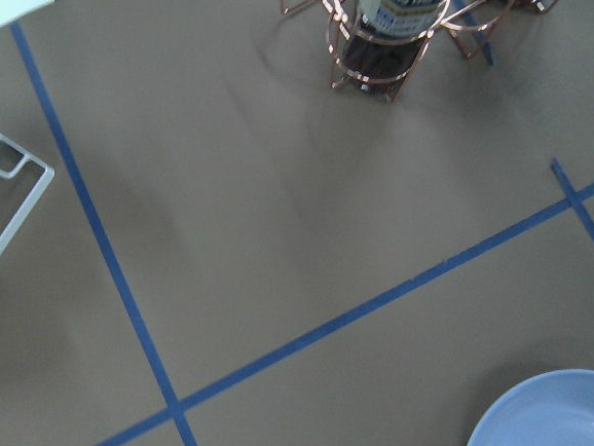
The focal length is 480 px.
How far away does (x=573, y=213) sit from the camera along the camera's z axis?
1.373 ft

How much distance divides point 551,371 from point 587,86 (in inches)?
10.00

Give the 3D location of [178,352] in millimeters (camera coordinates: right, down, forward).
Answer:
(-101, 111, 404)

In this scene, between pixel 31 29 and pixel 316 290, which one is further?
pixel 31 29

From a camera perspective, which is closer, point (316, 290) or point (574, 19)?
point (316, 290)

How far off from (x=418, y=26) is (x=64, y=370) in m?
0.40

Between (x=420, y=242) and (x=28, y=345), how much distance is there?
348mm

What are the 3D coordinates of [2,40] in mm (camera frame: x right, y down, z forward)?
(-270, -167, 438)

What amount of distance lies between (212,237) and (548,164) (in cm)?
30.3

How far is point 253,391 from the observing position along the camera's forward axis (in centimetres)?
40.1

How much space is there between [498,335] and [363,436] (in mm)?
143

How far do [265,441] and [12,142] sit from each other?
34.0cm

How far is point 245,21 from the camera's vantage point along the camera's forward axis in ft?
1.44

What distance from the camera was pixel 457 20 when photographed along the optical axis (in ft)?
1.44

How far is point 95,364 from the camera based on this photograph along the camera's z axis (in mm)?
403

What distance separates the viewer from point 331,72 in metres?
0.43

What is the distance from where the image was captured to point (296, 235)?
1.366 ft

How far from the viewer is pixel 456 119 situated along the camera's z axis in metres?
0.43

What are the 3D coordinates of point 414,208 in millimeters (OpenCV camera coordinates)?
(103, -13, 419)

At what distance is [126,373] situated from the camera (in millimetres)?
402
